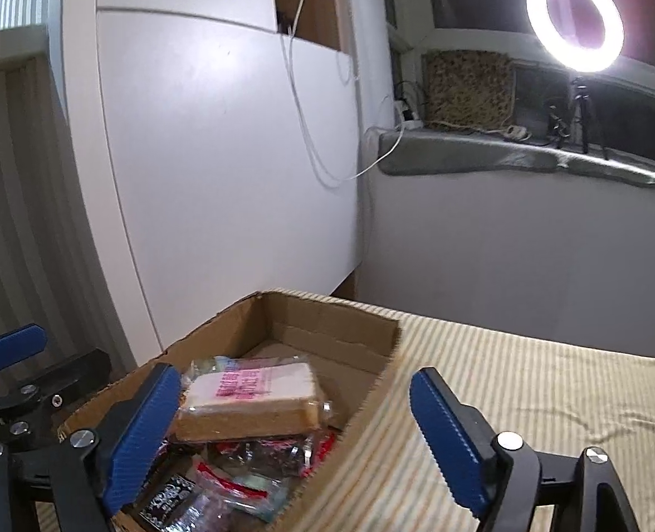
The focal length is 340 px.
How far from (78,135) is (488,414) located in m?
0.413

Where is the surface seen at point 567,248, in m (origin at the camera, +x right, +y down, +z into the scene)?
(0.528, -0.043, 0.618)

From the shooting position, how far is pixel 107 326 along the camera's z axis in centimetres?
29.8

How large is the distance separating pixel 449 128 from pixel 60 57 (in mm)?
1260

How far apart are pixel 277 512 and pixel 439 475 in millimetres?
117

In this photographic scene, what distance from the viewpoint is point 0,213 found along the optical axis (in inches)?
9.19

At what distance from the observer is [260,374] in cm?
24.5

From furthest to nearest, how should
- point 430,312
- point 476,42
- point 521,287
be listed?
point 476,42
point 430,312
point 521,287

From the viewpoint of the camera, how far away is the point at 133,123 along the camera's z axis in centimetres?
26.2

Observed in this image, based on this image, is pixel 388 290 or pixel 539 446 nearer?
pixel 539 446

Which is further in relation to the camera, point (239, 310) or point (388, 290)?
point (388, 290)

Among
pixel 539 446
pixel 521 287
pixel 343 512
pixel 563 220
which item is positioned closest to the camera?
pixel 343 512

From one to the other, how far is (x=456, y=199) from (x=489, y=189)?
0.077 meters

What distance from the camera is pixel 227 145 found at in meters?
0.388

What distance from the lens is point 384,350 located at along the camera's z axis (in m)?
0.302

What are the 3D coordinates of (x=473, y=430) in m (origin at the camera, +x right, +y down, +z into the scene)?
(0.040, 0.043, 0.078)

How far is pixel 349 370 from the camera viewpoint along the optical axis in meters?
0.314

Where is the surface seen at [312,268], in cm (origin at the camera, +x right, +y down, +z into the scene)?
(-2.7, 0.4, 63.9)

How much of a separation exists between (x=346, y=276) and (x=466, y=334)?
0.457 metres

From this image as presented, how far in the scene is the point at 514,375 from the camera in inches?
11.43

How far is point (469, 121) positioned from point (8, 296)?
1.404 m

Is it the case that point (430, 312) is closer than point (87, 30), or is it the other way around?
point (87, 30)

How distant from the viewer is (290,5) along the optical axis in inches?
24.68
